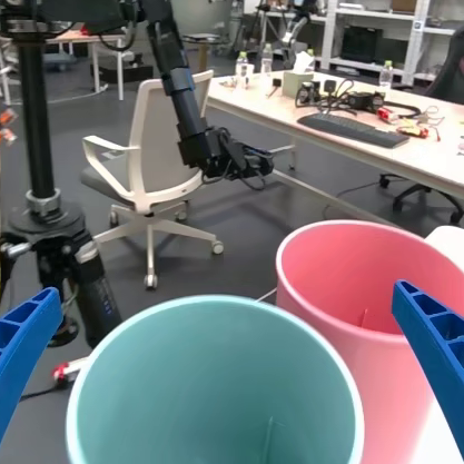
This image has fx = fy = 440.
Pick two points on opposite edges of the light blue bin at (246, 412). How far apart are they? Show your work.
True span ≈ 16.1 cm
Edges: (68, 411), (361, 411)
Apparent span = 361 − 68 = 293 px
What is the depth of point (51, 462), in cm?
123.6
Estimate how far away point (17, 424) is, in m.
1.34
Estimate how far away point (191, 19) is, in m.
7.93
